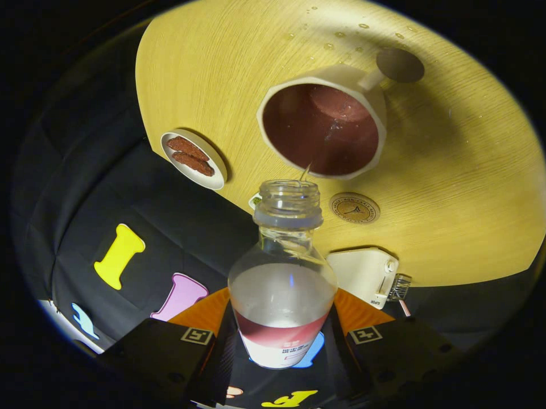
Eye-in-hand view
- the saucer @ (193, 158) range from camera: 40cm
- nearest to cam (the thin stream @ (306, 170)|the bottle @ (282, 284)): the bottle
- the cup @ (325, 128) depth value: 17cm
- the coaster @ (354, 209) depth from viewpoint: 33cm
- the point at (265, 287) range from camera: 8cm
